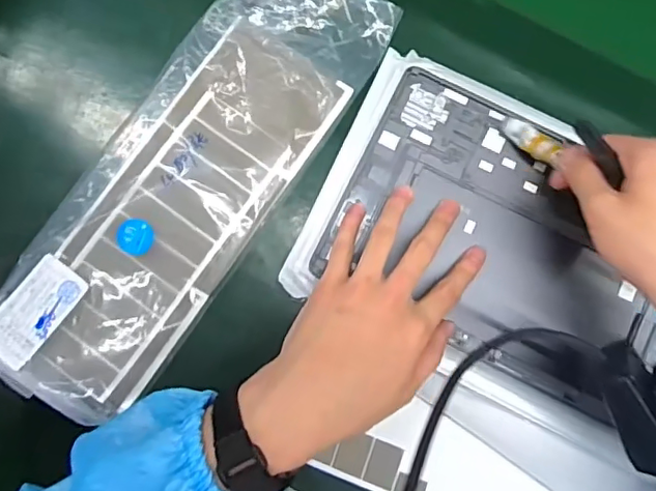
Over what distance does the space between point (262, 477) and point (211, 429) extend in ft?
0.126

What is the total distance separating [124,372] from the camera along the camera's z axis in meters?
0.415

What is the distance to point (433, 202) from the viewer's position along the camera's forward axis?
0.412m

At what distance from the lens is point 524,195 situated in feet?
1.358

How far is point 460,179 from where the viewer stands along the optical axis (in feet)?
1.350

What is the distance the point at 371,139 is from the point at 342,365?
0.537ft

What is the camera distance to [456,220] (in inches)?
15.93

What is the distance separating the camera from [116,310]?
0.406m

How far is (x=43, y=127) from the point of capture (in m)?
0.425

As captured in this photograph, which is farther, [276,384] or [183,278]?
[183,278]

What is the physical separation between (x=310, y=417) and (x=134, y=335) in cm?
15.1

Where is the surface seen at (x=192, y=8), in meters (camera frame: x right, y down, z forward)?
(-0.109, -0.192, 0.444)

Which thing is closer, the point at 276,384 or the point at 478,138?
the point at 276,384

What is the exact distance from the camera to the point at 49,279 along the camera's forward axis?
1.333ft

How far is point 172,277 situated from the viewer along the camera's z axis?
1.352ft

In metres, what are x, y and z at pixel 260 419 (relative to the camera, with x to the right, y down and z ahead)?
(-0.036, 0.091, 0.324)

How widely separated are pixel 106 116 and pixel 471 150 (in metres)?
0.274

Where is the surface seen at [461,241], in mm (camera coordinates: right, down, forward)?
(95, -4, 412)

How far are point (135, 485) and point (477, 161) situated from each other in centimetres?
29.7

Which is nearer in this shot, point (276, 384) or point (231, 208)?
point (276, 384)

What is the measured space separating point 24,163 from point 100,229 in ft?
0.256
